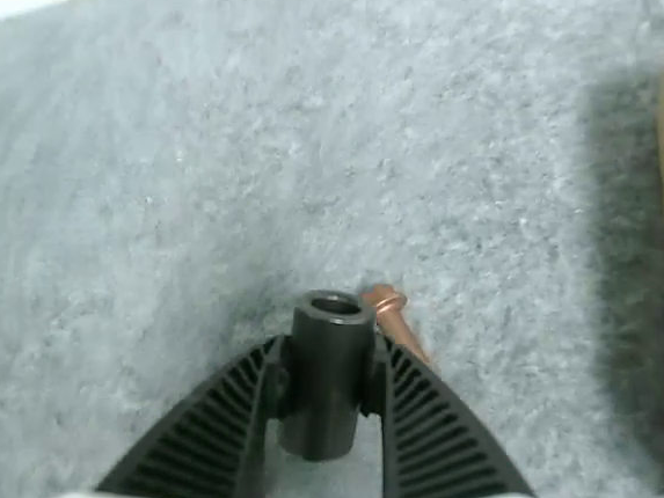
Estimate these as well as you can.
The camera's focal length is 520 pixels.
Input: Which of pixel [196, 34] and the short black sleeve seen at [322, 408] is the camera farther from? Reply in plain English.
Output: Of pixel [196, 34] and the short black sleeve seen at [322, 408], the one sitting further away is pixel [196, 34].
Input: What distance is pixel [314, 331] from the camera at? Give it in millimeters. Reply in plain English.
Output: Along the camera's viewing axis, pixel [314, 331] is 109 millimetres out.
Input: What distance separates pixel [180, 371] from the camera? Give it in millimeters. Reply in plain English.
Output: Pixel [180, 371] has a depth from the camera of 233 millimetres.
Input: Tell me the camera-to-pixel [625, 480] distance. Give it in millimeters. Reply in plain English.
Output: Pixel [625, 480] lies at roughly 159 millimetres from the camera.
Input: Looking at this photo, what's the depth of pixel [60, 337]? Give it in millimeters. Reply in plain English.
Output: The z-distance from the camera to pixel [60, 337] is 265 millimetres.
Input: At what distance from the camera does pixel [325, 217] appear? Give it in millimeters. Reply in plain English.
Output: The range from the camera to pixel [325, 217] is 242 millimetres.
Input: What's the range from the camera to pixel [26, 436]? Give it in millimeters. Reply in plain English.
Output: In camera coordinates, pixel [26, 436] has a depth of 246 millimetres.
